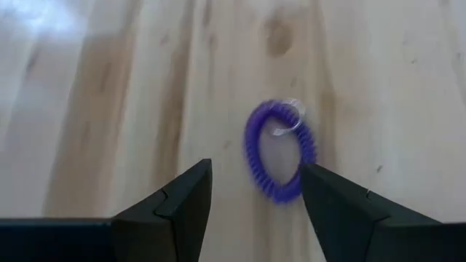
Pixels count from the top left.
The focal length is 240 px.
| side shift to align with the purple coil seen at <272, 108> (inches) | right: 0.5 |
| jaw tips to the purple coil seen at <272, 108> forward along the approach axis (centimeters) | 5.1 |
